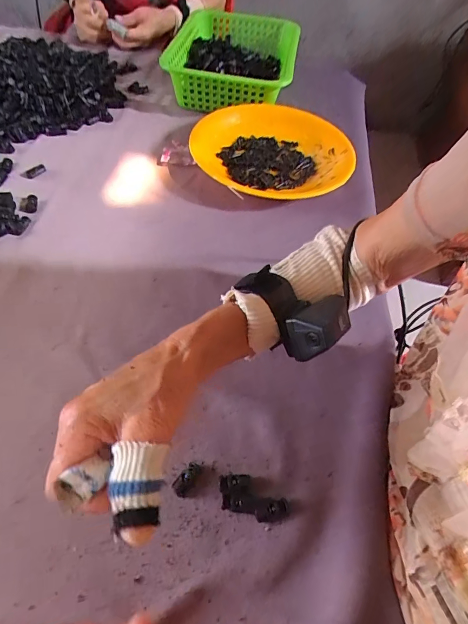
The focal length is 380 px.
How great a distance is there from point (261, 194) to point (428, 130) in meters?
1.251

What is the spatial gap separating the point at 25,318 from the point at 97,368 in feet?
0.339

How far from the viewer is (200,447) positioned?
34.1 cm

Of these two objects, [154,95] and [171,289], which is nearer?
[171,289]

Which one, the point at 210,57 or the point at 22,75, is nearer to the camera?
the point at 22,75

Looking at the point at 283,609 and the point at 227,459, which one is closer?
the point at 283,609

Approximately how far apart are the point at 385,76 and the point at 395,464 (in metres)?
1.660

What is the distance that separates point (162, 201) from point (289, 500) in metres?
0.411

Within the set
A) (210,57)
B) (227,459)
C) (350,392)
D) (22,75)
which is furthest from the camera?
(210,57)

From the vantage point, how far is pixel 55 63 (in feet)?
2.413

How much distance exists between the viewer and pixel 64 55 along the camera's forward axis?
0.756 m

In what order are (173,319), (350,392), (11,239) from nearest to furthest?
(350,392) → (173,319) → (11,239)

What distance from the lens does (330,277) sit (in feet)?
1.093

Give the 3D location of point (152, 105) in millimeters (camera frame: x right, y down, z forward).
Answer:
(-156, -394, 727)

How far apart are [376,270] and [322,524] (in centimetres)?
21.7

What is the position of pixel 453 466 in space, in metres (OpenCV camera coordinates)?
(0.141, 0.099, 0.246)

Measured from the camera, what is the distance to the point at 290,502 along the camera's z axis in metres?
0.319

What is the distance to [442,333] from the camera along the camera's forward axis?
276mm

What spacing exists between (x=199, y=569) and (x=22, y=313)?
30.4cm

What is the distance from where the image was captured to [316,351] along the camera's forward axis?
27.0 cm

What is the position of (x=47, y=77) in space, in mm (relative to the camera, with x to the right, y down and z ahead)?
(-322, -407, 661)

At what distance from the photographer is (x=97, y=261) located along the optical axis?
0.468 m

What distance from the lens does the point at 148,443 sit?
0.674 feet
